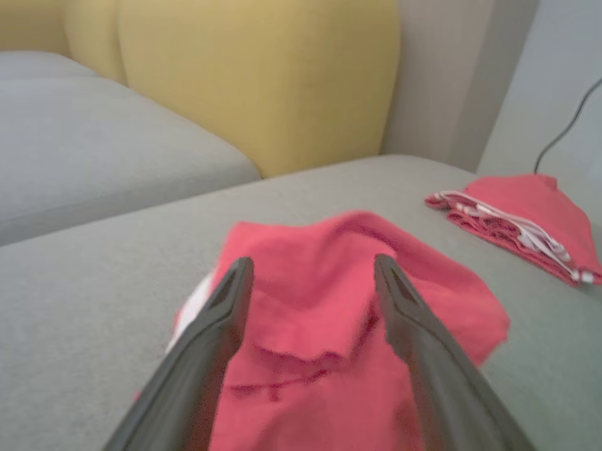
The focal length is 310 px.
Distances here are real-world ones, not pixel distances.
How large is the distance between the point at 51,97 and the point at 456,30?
1.03 metres

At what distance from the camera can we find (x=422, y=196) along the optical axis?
1.421 ft

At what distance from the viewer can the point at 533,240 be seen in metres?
0.32

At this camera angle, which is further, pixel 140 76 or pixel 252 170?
pixel 140 76

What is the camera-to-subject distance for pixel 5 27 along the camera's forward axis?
1.93 metres

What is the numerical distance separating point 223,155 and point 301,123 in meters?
0.17

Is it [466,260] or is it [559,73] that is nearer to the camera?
[466,260]

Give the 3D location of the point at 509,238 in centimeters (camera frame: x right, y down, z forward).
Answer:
(23.9, 1.5, 33.7)

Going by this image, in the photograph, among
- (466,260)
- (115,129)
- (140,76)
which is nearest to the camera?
(466,260)

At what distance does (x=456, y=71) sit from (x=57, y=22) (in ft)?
8.52

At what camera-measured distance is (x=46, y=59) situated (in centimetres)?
166.2

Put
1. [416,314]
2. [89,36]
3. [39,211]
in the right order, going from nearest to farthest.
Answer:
[416,314], [39,211], [89,36]

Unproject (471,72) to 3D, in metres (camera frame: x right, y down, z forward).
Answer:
(0.351, -0.316, 0.618)

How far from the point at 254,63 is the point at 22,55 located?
2019 millimetres

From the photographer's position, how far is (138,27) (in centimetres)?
105.4

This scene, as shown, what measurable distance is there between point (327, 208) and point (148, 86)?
104.7 centimetres

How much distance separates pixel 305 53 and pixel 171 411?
597 millimetres

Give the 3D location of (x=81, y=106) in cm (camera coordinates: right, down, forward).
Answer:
(-54.2, -29.4, 76.8)

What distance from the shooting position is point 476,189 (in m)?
0.42

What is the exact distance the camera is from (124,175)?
19.79 inches

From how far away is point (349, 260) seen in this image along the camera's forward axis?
12.0 centimetres

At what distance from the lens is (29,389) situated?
16.8 cm

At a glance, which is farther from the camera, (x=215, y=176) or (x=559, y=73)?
(x=559, y=73)
